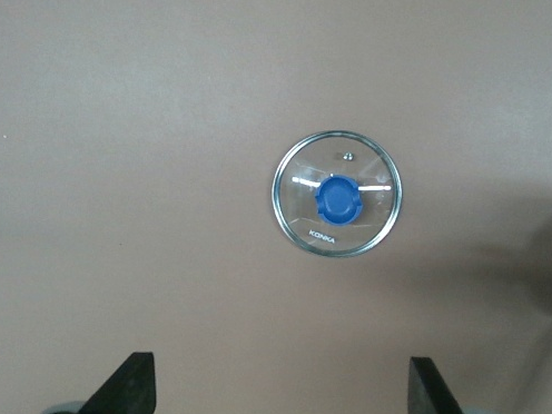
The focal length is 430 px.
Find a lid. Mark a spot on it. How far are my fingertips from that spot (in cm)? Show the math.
Where the fingertips would meet: at (282, 381), depth ≈ 16.4 cm
Lid: at (336, 191), depth ≈ 52.9 cm
Ahead = object depth - fingertip depth = 52.9 - 16.4 = 36.5 cm
Right of the fingertips ≈ 4.3 cm
Down from the fingertips ≈ -9.5 cm
Distance = √(ahead² + right² + down²) = √(36.5² + 4.3² + (-9.5)²) = 38.0 cm
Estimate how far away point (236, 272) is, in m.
0.601
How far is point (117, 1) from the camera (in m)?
0.543
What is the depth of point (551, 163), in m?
0.576
